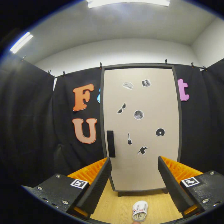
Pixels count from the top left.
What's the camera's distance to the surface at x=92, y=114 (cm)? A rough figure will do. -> 109 cm
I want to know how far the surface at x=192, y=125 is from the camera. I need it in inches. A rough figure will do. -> 34 in
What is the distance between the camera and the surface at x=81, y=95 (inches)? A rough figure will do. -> 45 in
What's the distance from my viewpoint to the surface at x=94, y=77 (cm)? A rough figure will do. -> 113 cm
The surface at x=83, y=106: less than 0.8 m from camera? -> No
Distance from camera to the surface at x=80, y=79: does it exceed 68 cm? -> Yes
